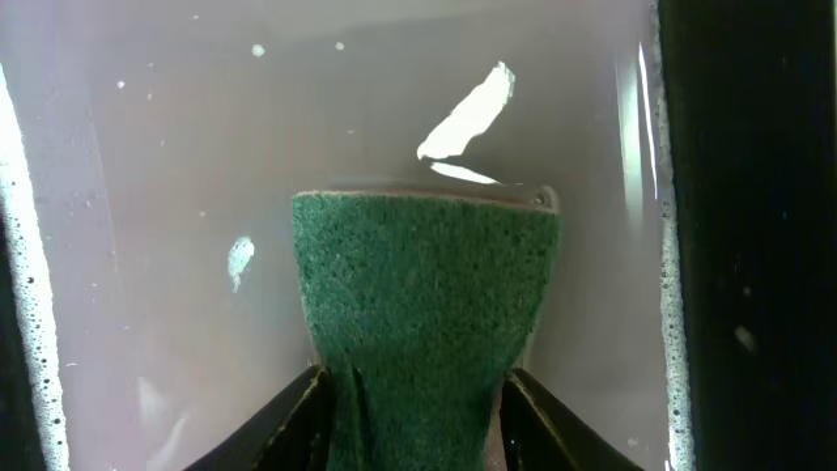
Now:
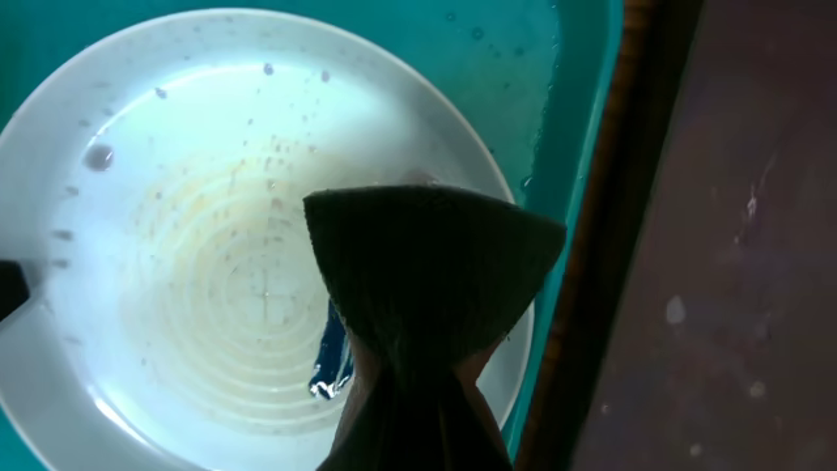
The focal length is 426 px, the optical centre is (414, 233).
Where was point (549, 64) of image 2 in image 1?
out of view
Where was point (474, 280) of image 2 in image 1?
moved
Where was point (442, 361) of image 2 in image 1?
moved
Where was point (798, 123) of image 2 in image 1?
out of view
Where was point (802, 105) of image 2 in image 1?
out of view
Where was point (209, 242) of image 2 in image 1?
out of view
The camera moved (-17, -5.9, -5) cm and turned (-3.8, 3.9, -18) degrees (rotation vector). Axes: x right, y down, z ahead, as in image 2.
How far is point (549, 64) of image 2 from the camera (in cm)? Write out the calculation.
In image 1: out of view, so can't triangulate
Depth ≈ 14.5 cm
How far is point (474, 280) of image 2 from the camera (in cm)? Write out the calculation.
In image 1: it moved, so can't triangulate
Depth ≈ 8.2 cm
